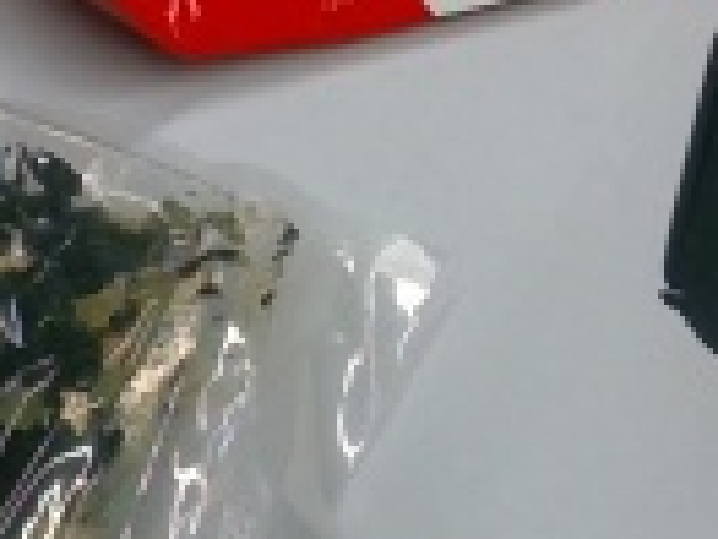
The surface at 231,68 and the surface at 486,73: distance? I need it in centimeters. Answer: 5.9 cm
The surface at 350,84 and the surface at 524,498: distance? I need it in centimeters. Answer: 9.6 cm
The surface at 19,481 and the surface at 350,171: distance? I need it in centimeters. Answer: 10.5 cm
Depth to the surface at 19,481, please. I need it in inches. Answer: 7.0 in
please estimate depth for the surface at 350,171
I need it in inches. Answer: 10.0 in
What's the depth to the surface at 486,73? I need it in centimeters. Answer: 27.8 cm
